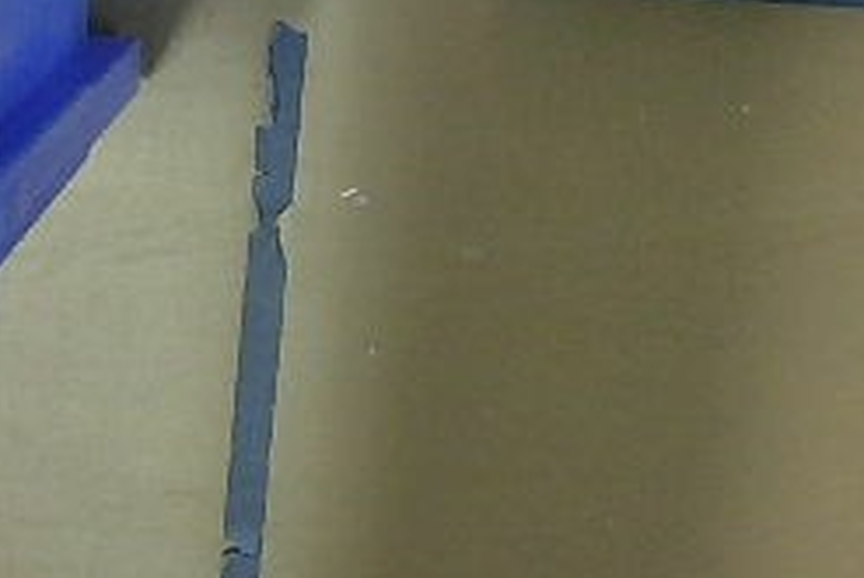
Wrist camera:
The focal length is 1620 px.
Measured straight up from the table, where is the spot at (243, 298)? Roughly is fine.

approx. 0.00 metres

